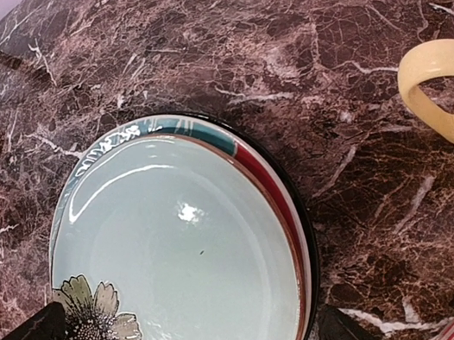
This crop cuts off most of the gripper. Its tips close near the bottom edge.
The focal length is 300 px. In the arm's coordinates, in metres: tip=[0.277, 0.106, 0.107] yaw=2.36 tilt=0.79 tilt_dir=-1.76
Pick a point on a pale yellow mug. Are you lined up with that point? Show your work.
Pale yellow mug: pixel (429, 56)
Spot straight below the gripper: (248, 293)
Offset right in the picture ≈ 0.089 m
Offset up in the picture ≈ 0.085 m
Picture right, in the arm's axes = (cos(yaw), sin(yaw)) = (cos(2.36), sin(2.36)) = (-0.710, 0.704)
Picture up, in the arm's axes = (-sin(yaw), cos(yaw)) = (-0.704, -0.710)
Move = offset right × picture right + offset up × picture up = 0.089 × (-0.710, 0.704) + 0.085 × (-0.704, -0.710) = (-0.123, 0.002) m
Target = tip + move = (0.277, 0.106) + (-0.123, 0.002) = (0.154, 0.108) m
Distance to move = √((-0.123)² + 0.002²) = 0.123 m
Lined up (within 0.02 m)? 0.123 ≥ 0.02, so no
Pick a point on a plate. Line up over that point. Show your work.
Plate: pixel (168, 229)
Spot straight below the gripper: (248, 293)
Offset right in the picture ≈ -0.053 m
Offset up in the picture ≈ 0.035 m
Picture right, in the arm's axes = (cos(yaw), sin(yaw)) = (cos(2.36), sin(2.36)) = (-0.710, 0.704)
Picture up, in the arm's axes = (-sin(yaw), cos(yaw)) = (-0.704, -0.710)
Move = offset right × picture right + offset up × picture up = -0.053 × (-0.710, 0.704) + 0.035 × (-0.704, -0.710) = (0.013, -0.062) m
Target = tip + move = (0.277, 0.106) + (0.013, -0.062) = (0.290, 0.044) m
Distance to move = √(0.013² + (-0.062)²) = 0.063 m
Lined up to begin with (within 0.02 m)? 0.063 ≥ 0.02, so no
